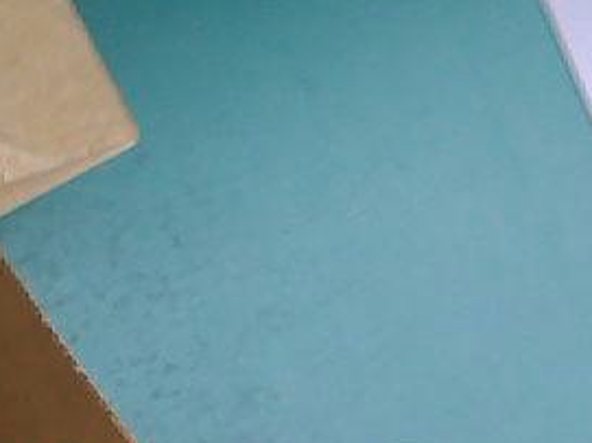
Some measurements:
**depth of the spot at pixel (538, 415)
Measure in m. Round it. Number only.**
0.48

**Checking: how far is the spot at pixel (435, 103) from my camera right now? Measure in m. Round it. Number only.**
0.49

**Range to the spot at pixel (330, 7)? Measure in m. Round it. Number only.**
0.47

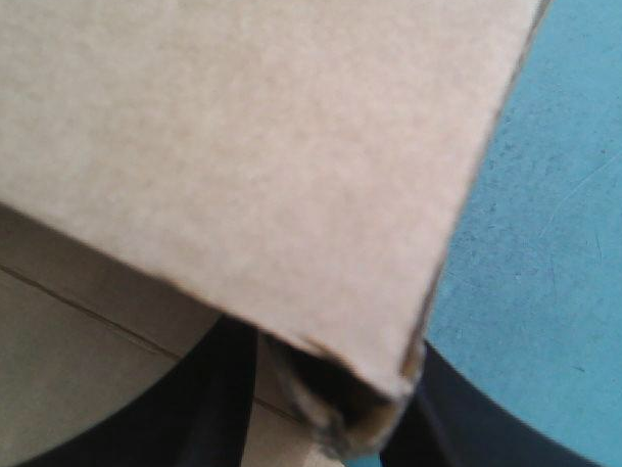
**depth of the spot at pixel (551, 191)
Measure in m. Round it. Number only.**
0.27

**Checking: how far is the spot at pixel (613, 103) from my camera right now? Measure in m. Round it. Number only.**
0.29

**Range to the spot at pixel (585, 146)? Measure in m. Round it. Number only.**
0.28

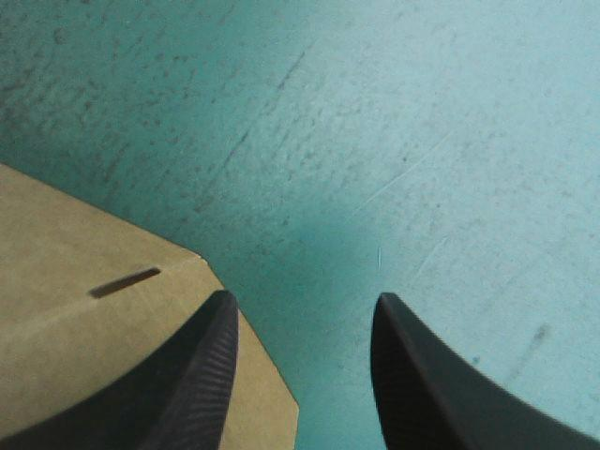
**depth of the spot at pixel (247, 69)
Measure in m. Round it. Number only.**
0.25

**Checking: how far is the spot at pixel (404, 112) from my camera right now? Measure in m. Round it. Number only.**
0.25

**Range to the spot at pixel (482, 261)? Measure in m. Round it. Number only.**
0.25

